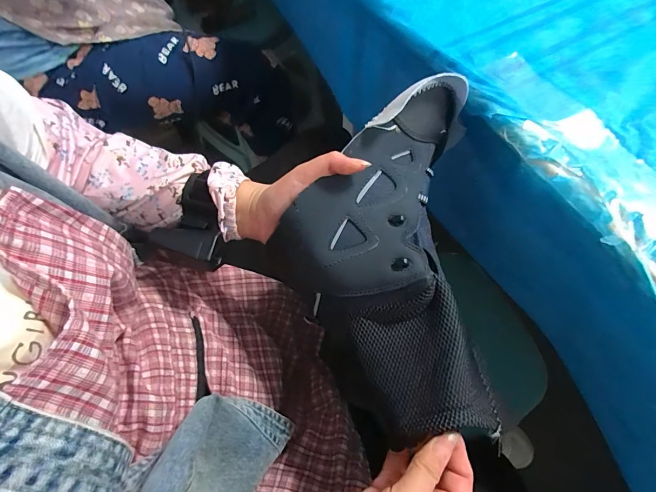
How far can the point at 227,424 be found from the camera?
301 millimetres

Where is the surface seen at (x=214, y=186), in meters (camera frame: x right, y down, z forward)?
(-0.100, -0.052, 0.309)

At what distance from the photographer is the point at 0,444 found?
0.140 meters

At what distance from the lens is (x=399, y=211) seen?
0.303 metres

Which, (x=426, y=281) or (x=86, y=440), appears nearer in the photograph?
(x=86, y=440)

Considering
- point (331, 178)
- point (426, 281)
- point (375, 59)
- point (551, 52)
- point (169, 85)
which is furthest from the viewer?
point (169, 85)

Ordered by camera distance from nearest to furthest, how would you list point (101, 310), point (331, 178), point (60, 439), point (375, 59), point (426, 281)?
point (60, 439) → point (101, 310) → point (426, 281) → point (331, 178) → point (375, 59)

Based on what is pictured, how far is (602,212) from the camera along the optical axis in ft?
0.905

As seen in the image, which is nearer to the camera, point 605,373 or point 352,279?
point 352,279

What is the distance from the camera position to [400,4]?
391 mm

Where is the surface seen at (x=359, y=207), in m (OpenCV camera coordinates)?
(0.027, -0.032, 0.298)

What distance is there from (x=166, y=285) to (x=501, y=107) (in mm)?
365

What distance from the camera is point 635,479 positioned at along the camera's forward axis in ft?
1.282

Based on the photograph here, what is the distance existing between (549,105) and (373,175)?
17.4cm

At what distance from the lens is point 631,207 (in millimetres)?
277

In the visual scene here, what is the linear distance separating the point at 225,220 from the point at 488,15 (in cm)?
36.0

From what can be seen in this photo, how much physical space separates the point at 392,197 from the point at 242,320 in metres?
0.231

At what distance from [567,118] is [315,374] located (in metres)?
0.401

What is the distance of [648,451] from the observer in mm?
357

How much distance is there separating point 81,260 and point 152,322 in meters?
0.122

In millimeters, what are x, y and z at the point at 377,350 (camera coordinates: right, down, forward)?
(40, 84, 283)

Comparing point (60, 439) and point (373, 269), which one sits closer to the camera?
point (60, 439)

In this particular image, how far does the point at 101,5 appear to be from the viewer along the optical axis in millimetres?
600
